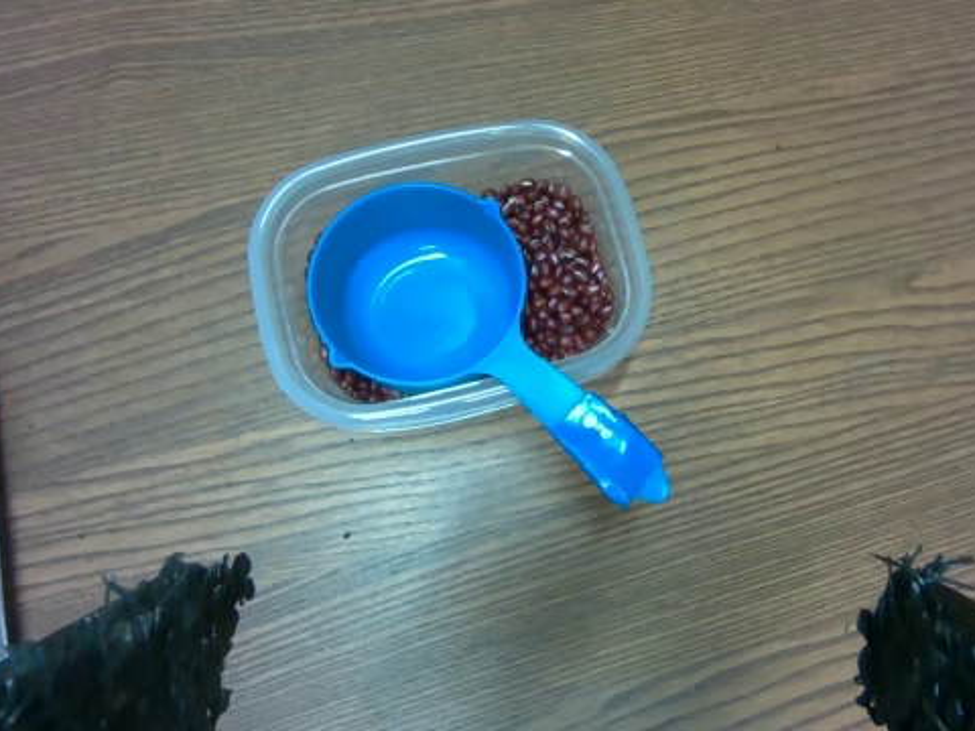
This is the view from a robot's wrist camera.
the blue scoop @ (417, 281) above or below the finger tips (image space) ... Above
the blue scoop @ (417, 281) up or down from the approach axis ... Down
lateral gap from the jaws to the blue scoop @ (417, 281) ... Left: 6.8 cm
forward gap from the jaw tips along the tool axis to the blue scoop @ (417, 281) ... 22.2 cm
